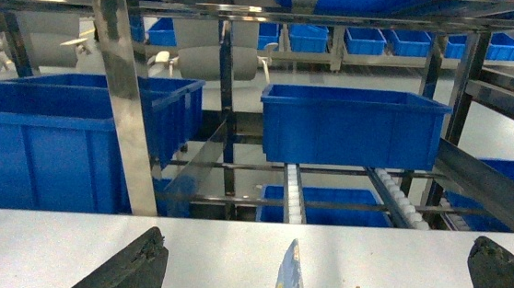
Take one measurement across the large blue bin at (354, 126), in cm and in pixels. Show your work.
Physical span ≈ 43.6 cm
Edges: (264, 122), (440, 131)
Apparent span = √((440 − 264)² + (131 − 122)²) = 176 px
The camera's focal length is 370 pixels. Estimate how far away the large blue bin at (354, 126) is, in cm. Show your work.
Distance = focal length × physical span ÷ apparent span = 370 × 43.6 ÷ 176 = 91.7 cm
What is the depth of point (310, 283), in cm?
43.7
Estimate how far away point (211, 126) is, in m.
1.198
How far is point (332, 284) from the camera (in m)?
0.437
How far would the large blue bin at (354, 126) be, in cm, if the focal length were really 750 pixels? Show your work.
Distance = focal length × physical span ÷ apparent span = 750 × 43.6 ÷ 176 = 185.8 cm
